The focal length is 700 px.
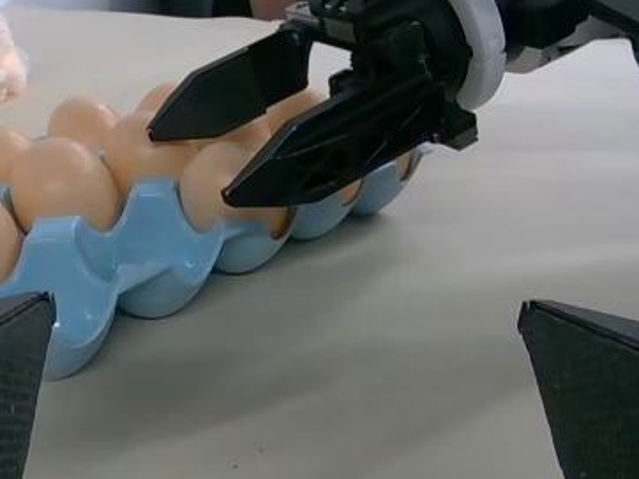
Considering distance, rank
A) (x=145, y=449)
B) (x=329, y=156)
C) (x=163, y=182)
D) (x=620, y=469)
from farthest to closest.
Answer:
(x=163, y=182) → (x=329, y=156) → (x=145, y=449) → (x=620, y=469)

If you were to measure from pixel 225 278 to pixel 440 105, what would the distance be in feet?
0.342

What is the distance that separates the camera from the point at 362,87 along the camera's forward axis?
0.233m

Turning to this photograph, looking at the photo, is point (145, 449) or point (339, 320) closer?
point (145, 449)

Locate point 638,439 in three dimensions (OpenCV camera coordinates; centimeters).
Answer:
(3.4, 2.2, 7.8)

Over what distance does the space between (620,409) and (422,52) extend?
6.94 inches

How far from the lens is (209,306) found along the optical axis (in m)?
0.255

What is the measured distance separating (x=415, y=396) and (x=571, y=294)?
0.327 ft

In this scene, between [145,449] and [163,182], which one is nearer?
[145,449]

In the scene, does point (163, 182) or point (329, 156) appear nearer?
point (329, 156)

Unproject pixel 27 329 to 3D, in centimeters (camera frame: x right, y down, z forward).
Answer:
(-3.9, 1.2, 8.9)

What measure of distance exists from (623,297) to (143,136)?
0.199 metres

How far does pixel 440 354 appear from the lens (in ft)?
0.776

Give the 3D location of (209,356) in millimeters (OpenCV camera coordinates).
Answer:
(-37, 39, 227)

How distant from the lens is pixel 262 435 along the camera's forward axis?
19.3cm

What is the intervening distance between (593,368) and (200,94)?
210 mm

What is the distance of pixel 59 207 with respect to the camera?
0.245 metres

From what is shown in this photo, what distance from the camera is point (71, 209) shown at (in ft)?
0.804

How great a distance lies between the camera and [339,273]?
28.6 centimetres

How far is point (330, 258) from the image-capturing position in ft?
0.974

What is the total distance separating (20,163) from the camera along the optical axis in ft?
0.828

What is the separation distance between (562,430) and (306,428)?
11.0 centimetres

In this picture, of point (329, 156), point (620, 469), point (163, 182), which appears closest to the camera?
point (620, 469)
